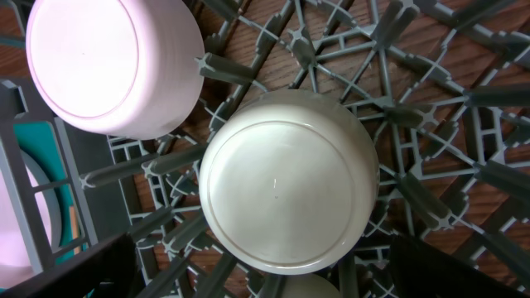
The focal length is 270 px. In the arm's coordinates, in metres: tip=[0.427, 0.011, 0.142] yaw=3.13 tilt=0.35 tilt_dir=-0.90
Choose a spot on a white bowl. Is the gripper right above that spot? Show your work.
White bowl: at (290, 178)
Where the gripper would land: (283, 199)
Offset right in the image: about 0.003 m
Offset up in the image: about 0.012 m
Image right, in the arm's axes = (cos(yaw), sin(yaw)) = (cos(3.13), sin(3.13)) = (-1.000, 0.012)
Image up, in the arm's axes = (-sin(yaw), cos(yaw)) = (-0.012, -1.000)
Move = offset right * image right + offset up * image up = 0.003 * (-1.000, 0.012) + 0.012 * (-0.012, -1.000) = (-0.003, -0.012) m
Target = tip + move = (0.427, 0.011) + (-0.003, -0.012) = (0.424, -0.001) m
Length of the move = sqrt((-0.003)^2 + (-0.012)^2) = 0.012 m
Lined up (within 0.02 m)? 0.012 < 0.02, so yes
